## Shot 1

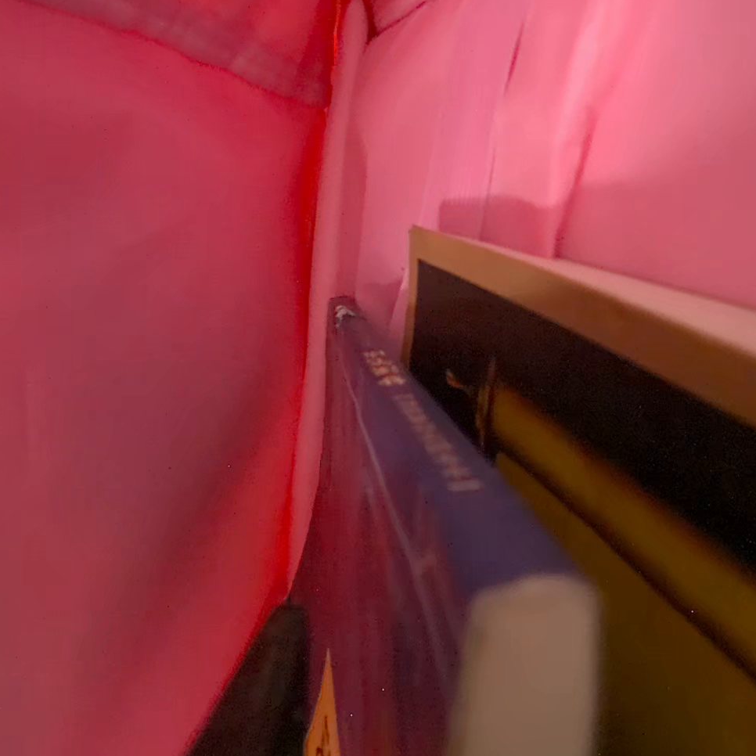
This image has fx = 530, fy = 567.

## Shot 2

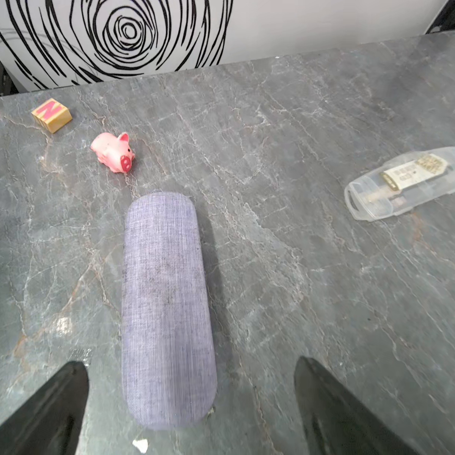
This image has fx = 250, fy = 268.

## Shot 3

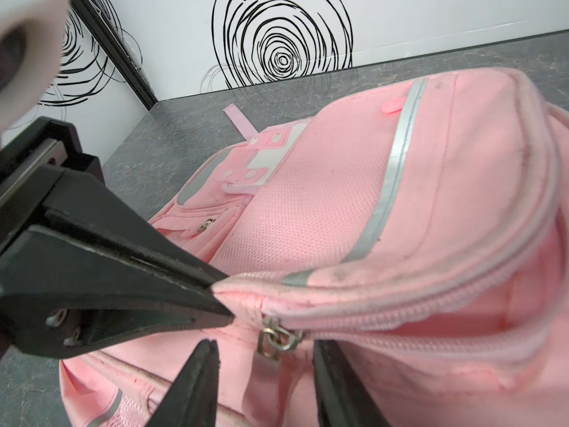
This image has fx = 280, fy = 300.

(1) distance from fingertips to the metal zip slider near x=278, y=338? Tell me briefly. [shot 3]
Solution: 0.3 in from the fingertips.
